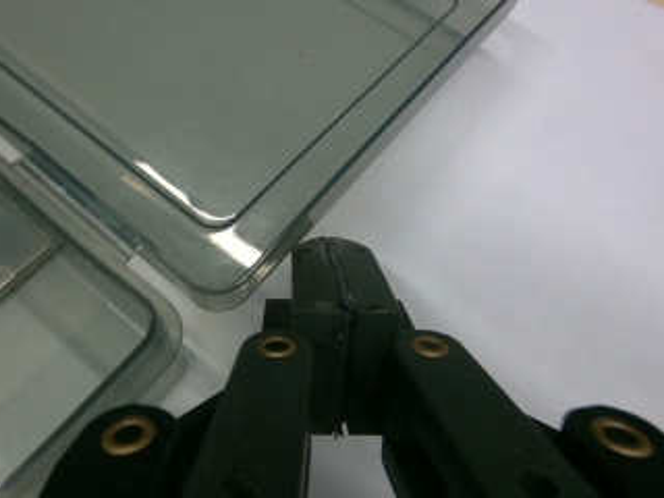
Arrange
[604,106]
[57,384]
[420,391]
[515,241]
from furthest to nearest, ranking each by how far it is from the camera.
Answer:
1. [604,106]
2. [515,241]
3. [57,384]
4. [420,391]

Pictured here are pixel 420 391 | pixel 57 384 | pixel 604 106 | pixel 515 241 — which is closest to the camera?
pixel 420 391

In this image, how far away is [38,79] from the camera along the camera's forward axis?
0.421 feet

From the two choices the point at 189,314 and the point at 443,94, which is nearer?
the point at 189,314

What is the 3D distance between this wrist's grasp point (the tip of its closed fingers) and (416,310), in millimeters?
25

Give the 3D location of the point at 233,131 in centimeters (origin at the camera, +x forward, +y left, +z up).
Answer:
(13.0, 2.9, 3.4)

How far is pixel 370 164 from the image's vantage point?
133mm

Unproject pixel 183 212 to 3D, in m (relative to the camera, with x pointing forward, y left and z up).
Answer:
(0.117, 0.040, 0.010)

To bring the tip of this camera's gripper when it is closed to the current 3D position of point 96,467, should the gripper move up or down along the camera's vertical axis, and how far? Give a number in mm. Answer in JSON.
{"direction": "down", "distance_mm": 18}

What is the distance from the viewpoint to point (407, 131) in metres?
0.139

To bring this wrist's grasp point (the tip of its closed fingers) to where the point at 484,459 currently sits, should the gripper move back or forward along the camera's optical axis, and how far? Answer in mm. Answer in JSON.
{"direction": "back", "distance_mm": 62}

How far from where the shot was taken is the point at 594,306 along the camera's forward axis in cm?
12.4

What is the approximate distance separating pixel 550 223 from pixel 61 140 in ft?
0.460

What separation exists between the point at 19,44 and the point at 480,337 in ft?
0.530

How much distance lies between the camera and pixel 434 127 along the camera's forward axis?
0.463 ft

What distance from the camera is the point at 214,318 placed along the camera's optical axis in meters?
0.109

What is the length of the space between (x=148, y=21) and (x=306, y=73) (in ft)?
0.186

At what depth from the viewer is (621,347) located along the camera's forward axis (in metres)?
0.120

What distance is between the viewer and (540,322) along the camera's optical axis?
120 millimetres

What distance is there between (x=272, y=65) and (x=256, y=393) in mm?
115

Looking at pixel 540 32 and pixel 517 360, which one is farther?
pixel 540 32

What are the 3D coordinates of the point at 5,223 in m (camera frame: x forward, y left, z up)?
(0.109, 0.085, 0.007)

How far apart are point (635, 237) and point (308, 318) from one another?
4.23 inches

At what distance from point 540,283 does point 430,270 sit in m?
0.029

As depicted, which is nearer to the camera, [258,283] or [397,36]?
[258,283]

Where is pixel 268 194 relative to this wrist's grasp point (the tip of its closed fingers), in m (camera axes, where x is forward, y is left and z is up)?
(0.011, 0.016, 0.022)

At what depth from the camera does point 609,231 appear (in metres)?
0.134
